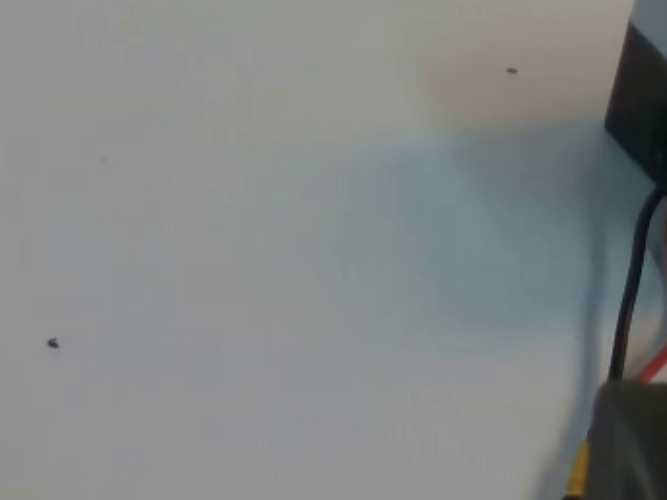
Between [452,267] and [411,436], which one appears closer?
[411,436]

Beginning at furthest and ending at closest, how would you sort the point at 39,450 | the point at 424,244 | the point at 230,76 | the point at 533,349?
the point at 230,76, the point at 424,244, the point at 533,349, the point at 39,450

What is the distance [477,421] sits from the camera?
273mm

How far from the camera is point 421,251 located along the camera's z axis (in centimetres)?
31.2

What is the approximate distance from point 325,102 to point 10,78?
99 millimetres

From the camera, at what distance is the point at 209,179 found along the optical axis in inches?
12.97

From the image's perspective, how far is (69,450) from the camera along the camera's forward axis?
0.26m

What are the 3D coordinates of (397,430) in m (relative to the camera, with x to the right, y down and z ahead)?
(0.014, 0.041, 0.270)

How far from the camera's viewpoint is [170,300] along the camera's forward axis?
11.61 inches

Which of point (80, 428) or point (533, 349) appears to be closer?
point (80, 428)

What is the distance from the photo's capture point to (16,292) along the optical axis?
0.29m

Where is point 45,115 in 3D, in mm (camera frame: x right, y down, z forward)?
(-87, -41, 348)

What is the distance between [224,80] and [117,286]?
3.69 inches

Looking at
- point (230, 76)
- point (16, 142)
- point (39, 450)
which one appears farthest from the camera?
point (230, 76)

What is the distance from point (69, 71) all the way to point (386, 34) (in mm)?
103

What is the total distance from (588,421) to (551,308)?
0.114ft

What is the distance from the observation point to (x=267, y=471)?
0.26 m

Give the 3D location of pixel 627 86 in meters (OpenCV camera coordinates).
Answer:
(0.081, -0.045, 0.336)

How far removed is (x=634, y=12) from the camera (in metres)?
0.32

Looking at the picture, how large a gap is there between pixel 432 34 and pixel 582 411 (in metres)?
0.15

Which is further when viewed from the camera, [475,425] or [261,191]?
[261,191]

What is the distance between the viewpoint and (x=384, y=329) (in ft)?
0.96

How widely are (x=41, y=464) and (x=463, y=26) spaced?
0.685 ft
